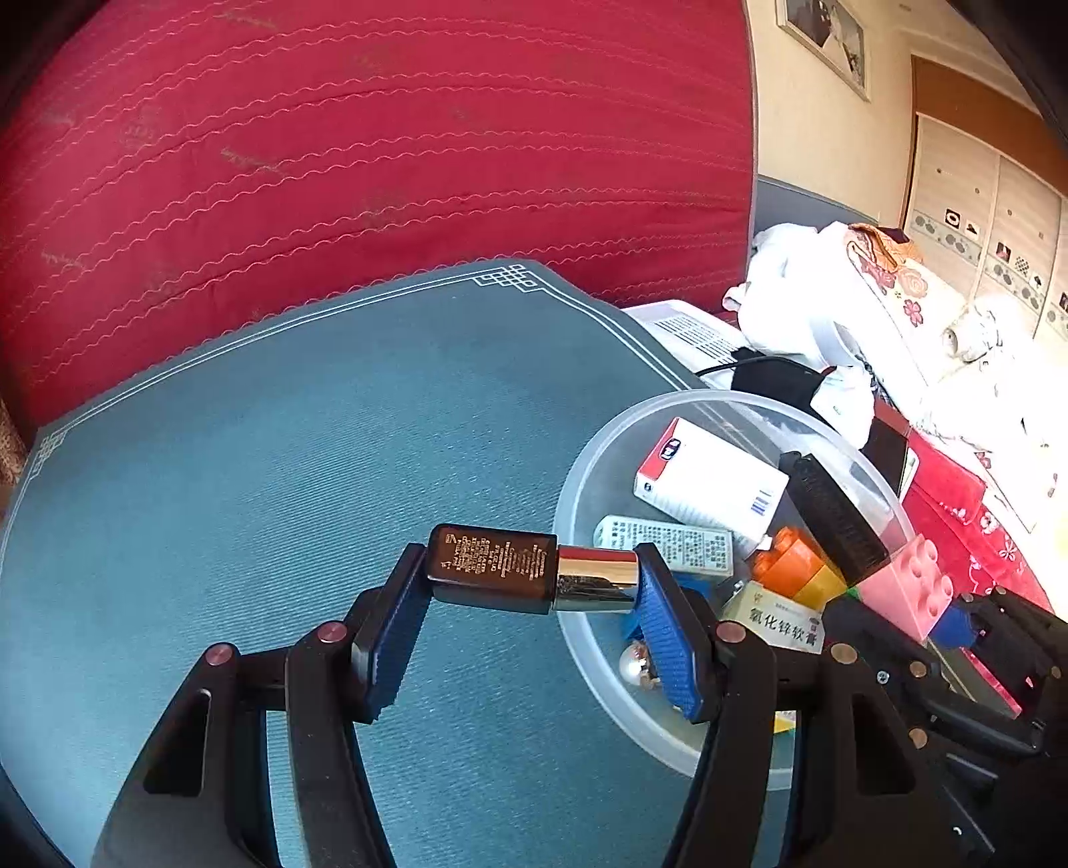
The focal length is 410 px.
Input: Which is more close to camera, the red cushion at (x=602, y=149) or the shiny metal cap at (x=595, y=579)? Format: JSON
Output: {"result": "shiny metal cap"}
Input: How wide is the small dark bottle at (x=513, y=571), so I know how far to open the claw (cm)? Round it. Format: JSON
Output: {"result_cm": 2}
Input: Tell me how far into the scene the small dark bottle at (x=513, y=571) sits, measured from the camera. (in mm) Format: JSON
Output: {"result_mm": 104}
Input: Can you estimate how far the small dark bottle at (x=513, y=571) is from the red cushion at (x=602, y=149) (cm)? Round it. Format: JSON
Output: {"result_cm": 73}
